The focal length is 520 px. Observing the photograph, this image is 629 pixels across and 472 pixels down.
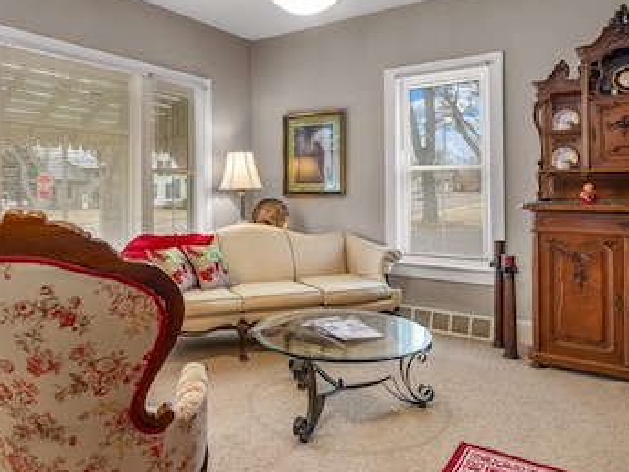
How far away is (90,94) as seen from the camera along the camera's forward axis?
3.75 meters

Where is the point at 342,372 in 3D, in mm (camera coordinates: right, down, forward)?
(161, 856, 3400)

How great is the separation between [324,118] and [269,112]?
0.65 m

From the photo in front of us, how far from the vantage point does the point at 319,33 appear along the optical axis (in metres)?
4.89

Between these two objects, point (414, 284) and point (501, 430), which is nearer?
point (501, 430)

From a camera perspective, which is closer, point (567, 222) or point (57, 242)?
point (57, 242)

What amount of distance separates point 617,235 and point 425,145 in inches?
66.6

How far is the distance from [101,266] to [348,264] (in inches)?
147

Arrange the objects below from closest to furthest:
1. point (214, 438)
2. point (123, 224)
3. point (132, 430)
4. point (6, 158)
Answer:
point (132, 430) → point (214, 438) → point (6, 158) → point (123, 224)

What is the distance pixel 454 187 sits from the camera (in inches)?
176

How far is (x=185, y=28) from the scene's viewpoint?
4.49m

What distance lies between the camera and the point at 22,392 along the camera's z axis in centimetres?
112

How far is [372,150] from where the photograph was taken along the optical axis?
4754mm

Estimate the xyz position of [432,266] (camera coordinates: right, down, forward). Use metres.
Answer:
(0.97, 0.24, 4.53)

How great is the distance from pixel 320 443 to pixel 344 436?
0.45 ft

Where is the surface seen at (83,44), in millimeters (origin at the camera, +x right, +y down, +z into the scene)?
(-1719, -1417, 3609)

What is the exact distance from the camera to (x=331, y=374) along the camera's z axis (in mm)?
3336

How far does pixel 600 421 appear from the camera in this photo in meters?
2.83

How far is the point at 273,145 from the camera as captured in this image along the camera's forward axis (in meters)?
5.22

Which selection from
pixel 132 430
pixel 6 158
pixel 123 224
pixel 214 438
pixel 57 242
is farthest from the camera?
pixel 123 224

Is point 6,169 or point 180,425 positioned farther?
point 6,169

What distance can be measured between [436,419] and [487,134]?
7.79ft

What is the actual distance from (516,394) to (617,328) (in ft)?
2.57
